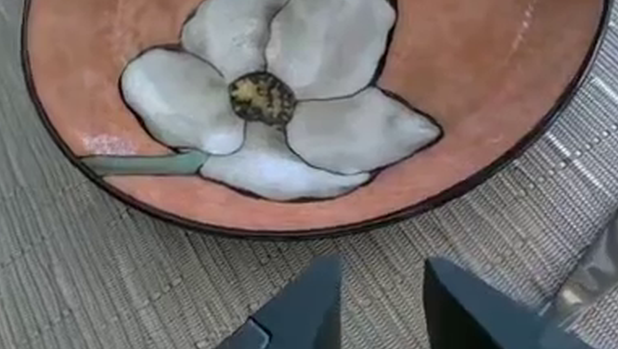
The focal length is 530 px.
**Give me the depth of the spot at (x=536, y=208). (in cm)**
16.8 cm.

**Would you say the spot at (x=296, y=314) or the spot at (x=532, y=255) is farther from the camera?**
The spot at (x=532, y=255).

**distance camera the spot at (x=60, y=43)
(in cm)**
20.1 cm.

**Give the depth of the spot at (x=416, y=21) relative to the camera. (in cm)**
19.7 cm.

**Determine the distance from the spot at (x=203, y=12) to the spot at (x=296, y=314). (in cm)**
16.6 cm.

